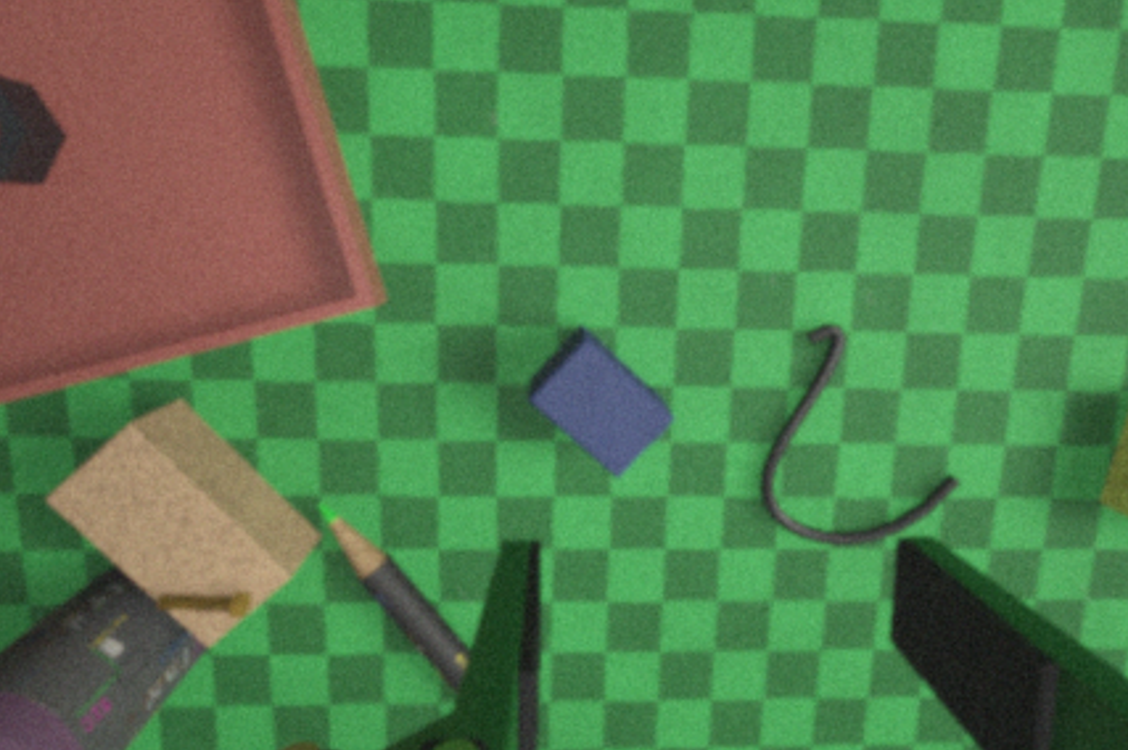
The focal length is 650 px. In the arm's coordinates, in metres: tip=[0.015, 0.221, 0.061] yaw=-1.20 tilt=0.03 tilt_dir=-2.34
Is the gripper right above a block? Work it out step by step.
Block: pixel (598, 402)
Going straight down, the gripper lands at: (629, 398)
Offset right in the picture ≈ -0.011 m
Offset up in the picture ≈ -0.002 m
Picture right, in the arm's axes = (cos(yaw), sin(yaw)) = (cos(-1.20), sin(-1.20)) = (0.362, -0.932)
Picture up, in the arm's axes = (-sin(yaw), cos(yaw)) = (0.932, 0.362)
Move = offset right × picture right + offset up × picture up = -0.011 × (0.362, -0.932) + (-0.002) × (0.932, 0.362) = (-0.006, 0.010) m
New position = tip + move = (0.015, 0.221) + (-0.006, 0.010) = (0.009, 0.231) m
Distance to move = √((-0.006)² + 0.010²) = 0.012 m
Lined up (within 0.02 m)? 0.012 < 0.02, so yes
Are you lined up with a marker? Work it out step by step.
Marker: pixel (402, 603)
Going straight down, the gripper lands at: (629, 398)
Offset right in the picture ≈ -0.094 m
Offset up in the picture ≈ -0.099 m
Picture right, in the arm's axes = (cos(yaw), sin(yaw)) = (cos(-1.20), sin(-1.20)) = (0.362, -0.932)
Picture up, in the arm's axes = (-sin(yaw), cos(yaw)) = (0.932, 0.362)
Move = offset right × picture right + offset up × picture up = -0.094 × (0.362, -0.932) + (-0.099) × (0.932, 0.362) = (-0.126, 0.052) m
New position = tip + move = (0.015, 0.221) + (-0.126, 0.052) = (-0.111, 0.273) m
Distance to move = √((-0.126)² + 0.052²) = 0.136 m
Lined up (within 0.02 m)? 0.136 ≥ 0.02, so no
